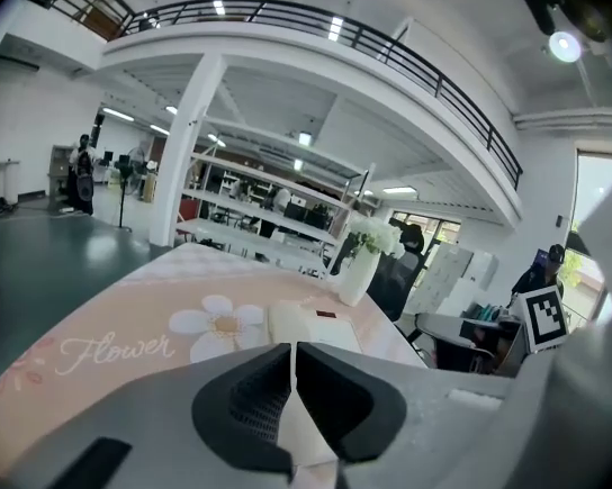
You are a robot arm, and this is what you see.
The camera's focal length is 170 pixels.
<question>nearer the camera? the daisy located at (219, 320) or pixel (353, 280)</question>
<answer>The daisy located at (219, 320).</answer>
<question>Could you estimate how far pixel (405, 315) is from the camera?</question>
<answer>281 centimeters.</answer>
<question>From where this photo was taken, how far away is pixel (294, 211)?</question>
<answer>241 centimeters.</answer>
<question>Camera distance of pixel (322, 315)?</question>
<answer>28 centimeters.</answer>
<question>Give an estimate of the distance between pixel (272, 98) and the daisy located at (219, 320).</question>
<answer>340 centimeters.</answer>
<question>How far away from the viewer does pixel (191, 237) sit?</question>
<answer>232 centimeters.</answer>
